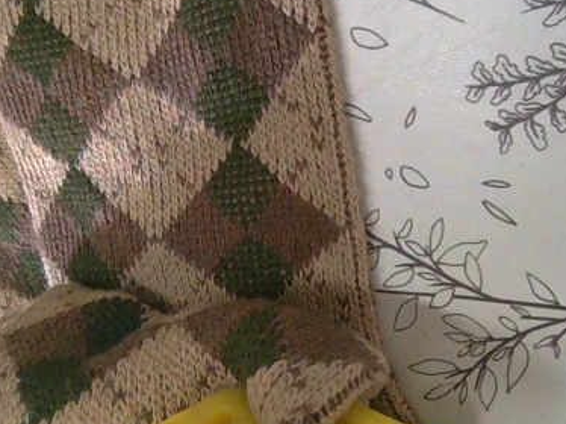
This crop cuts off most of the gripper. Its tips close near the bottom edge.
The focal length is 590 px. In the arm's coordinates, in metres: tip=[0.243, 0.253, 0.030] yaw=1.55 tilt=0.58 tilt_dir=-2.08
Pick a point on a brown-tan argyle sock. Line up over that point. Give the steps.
Brown-tan argyle sock: pixel (143, 143)
Spot straight below the gripper: (328, 366)
Offset right in the image ≈ -0.033 m
Offset up in the image ≈ 0.042 m
Image right, in the arm's axes = (cos(yaw), sin(yaw)) = (cos(1.55), sin(1.55)) = (0.021, 1.000)
Image up, in the arm's axes = (-sin(yaw), cos(yaw)) = (-1.000, 0.021)
Move = offset right × image right + offset up × image up = -0.033 × (0.021, 1.000) + 0.042 × (-1.000, 0.021) = (-0.043, -0.032) m
Target = tip + move = (0.243, 0.253) + (-0.043, -0.032) = (0.200, 0.221) m
Distance to move = √((-0.043)² + (-0.032)²) = 0.054 m
Lined up before moving (within 0.02 m)? 0.054 ≥ 0.02, so no
